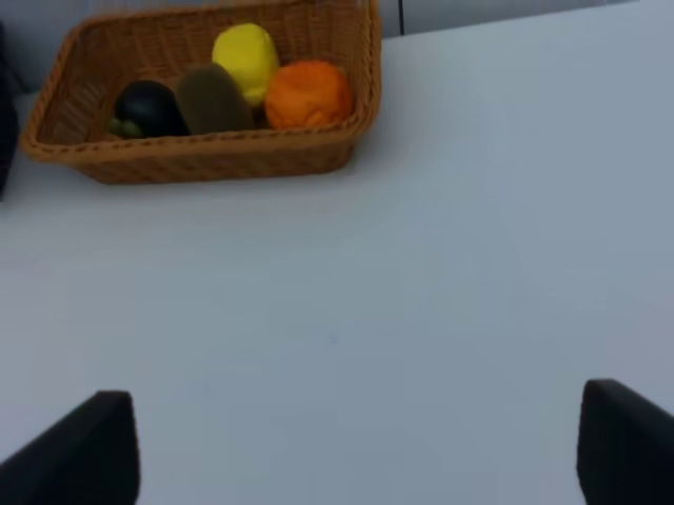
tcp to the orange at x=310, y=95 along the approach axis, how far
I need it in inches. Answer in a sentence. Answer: In the gripper's forward direction, the gap from the tips to the orange at x=310, y=95 measures 16.2in.
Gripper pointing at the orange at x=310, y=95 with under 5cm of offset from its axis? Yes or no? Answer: yes
